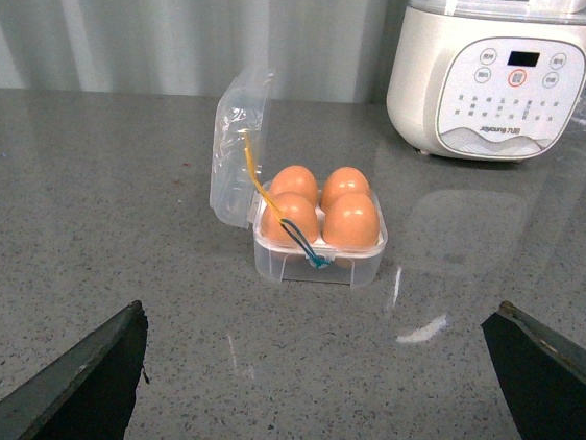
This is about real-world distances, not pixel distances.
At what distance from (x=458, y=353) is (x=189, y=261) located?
203 mm

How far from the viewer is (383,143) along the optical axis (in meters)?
0.572

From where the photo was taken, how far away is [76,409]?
0.069 meters

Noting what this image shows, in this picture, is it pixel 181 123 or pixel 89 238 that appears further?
pixel 181 123

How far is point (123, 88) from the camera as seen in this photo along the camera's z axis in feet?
2.362

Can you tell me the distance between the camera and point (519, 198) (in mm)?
454

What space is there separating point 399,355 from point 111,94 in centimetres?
66.0

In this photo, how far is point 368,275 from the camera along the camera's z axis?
30.9 cm

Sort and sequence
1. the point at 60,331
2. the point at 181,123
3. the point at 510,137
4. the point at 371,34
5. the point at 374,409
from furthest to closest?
the point at 371,34 → the point at 181,123 → the point at 510,137 → the point at 60,331 → the point at 374,409

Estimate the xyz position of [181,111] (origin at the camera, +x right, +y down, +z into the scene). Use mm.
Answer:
(-175, -172, 653)

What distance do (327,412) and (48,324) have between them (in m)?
0.185

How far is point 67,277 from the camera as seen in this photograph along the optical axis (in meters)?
0.300

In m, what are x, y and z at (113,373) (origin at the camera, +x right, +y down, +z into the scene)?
(-0.036, 0.031, 0.081)

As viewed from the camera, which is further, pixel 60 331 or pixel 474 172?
pixel 474 172

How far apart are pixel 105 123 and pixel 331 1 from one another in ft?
1.296

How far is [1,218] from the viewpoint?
1.189ft

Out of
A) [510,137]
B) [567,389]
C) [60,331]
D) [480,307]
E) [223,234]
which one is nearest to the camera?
[567,389]

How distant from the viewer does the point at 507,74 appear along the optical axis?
448mm

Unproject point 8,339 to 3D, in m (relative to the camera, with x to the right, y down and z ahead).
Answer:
(-0.176, 0.074, 0.248)

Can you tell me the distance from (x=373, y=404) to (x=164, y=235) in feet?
0.716

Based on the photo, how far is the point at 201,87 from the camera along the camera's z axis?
2.374 ft

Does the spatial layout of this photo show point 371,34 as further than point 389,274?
Yes
